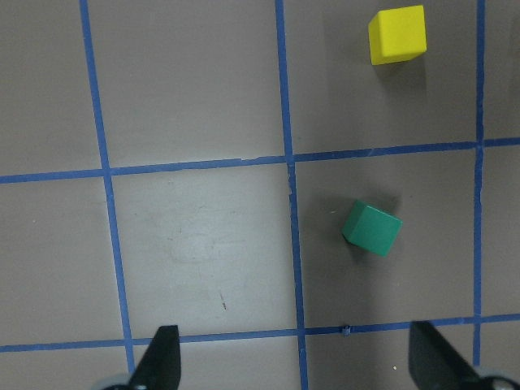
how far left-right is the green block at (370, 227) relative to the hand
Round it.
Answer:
Right 11 centimeters.
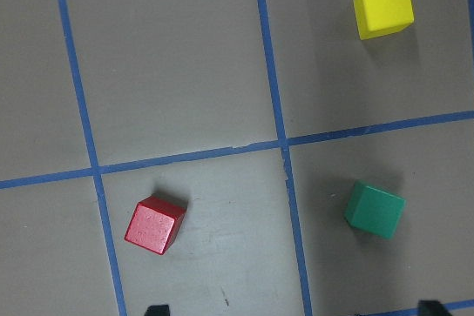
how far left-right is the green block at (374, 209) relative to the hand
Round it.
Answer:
Right 11 centimeters.
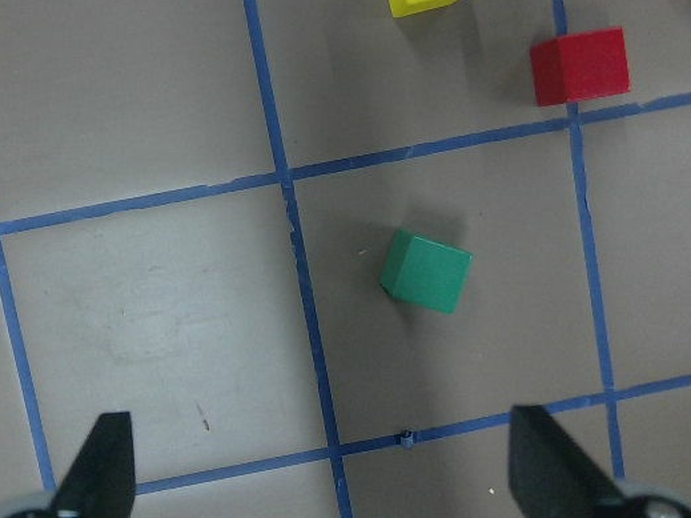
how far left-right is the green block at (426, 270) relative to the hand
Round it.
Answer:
Right 10 centimeters.
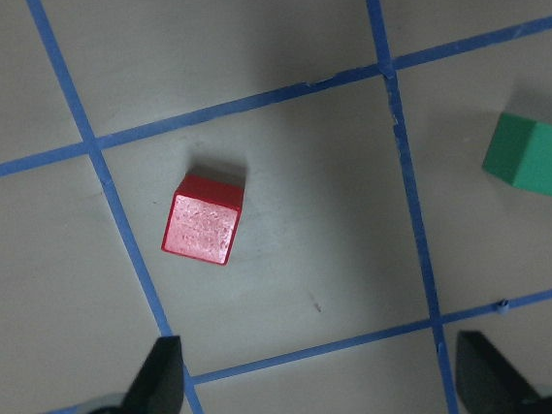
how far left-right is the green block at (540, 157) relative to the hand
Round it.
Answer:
Right 17 centimeters.
